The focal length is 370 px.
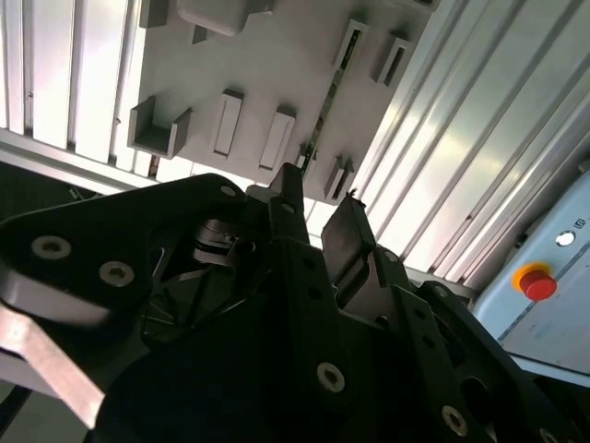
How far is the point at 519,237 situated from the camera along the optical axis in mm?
368

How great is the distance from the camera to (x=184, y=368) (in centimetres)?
6.2

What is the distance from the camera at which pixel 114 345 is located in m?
0.07

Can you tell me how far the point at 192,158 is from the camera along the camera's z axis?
34.5 centimetres

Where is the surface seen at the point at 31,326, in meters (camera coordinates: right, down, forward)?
(-0.045, 0.019, 0.063)

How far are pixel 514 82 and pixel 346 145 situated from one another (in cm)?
15.1

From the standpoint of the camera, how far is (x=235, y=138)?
1.086ft

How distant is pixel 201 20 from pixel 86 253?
134mm

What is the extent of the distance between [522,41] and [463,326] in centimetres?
28.8

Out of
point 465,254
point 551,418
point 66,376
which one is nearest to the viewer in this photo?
point 66,376

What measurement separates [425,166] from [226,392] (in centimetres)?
33.0

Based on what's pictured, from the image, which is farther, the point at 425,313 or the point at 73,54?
the point at 73,54

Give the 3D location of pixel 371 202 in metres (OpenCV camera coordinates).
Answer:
(0.079, -0.017, 0.373)

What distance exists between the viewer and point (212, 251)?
0.10m

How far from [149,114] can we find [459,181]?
0.971 ft

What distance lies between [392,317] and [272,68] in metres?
0.26

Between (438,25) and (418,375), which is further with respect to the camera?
(438,25)

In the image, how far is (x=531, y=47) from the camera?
0.29 metres

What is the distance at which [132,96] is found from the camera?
0.33 m

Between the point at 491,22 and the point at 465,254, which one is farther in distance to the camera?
the point at 465,254

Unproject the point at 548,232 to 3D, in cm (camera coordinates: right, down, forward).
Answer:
(23.7, 1.2, 33.6)

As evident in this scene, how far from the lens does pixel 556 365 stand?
43.9cm

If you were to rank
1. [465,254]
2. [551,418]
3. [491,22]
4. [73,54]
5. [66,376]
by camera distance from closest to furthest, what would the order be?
[66,376] < [551,418] < [491,22] < [73,54] < [465,254]
